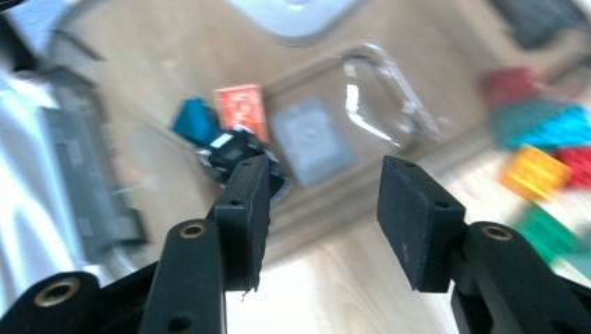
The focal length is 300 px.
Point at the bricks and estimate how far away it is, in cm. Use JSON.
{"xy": [537, 171], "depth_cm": 22.7}
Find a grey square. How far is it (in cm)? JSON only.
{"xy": [310, 139], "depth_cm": 26.2}
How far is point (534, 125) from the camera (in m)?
0.237
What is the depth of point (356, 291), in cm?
23.2
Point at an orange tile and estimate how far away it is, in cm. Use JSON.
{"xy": [241, 107], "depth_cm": 24.5}
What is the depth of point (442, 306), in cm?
22.5
